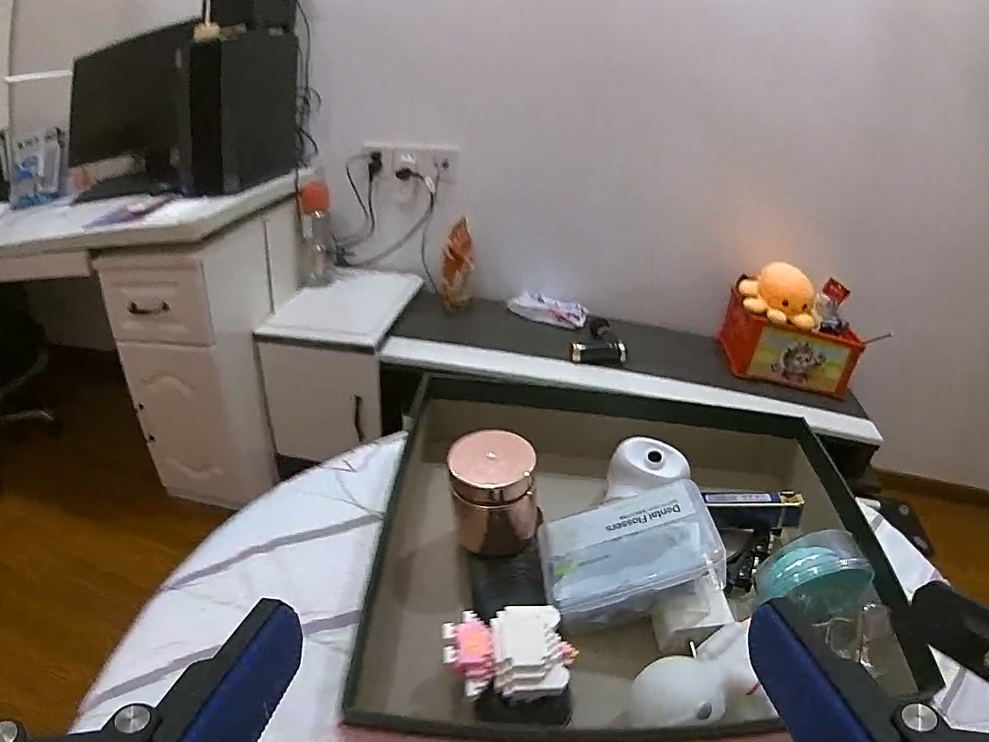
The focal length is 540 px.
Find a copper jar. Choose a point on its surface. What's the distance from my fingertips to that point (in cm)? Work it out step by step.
Where the fingertips would meet: pixel (519, 587), depth ≈ 13.1 cm
Copper jar: pixel (491, 465), depth ≈ 27.3 cm
Forward = object depth - fingertip depth = 27.3 - 13.1 = 14.2 cm
Right of the fingertips ≈ -1.4 cm
Down from the fingertips ≈ -2.5 cm
Total distance = √(forward² + right² + down²) = √(14.2² + (-1.4)² + (-2.5)²) = 14.5 cm
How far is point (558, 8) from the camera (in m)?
0.937
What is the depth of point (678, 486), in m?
0.280
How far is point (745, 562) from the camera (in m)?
0.306
